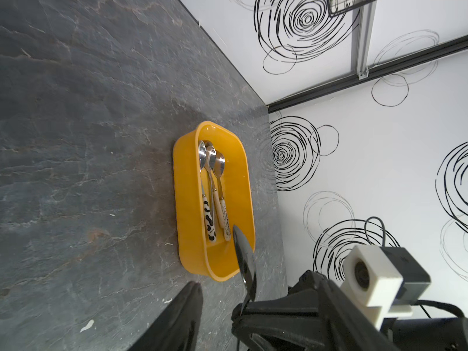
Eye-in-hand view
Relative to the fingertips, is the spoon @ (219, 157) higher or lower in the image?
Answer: higher
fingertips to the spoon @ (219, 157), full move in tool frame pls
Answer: left: 0.086 m, down: 0.067 m, forward: 0.331 m
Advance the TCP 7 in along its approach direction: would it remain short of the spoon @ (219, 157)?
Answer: yes
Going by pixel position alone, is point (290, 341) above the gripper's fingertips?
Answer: no
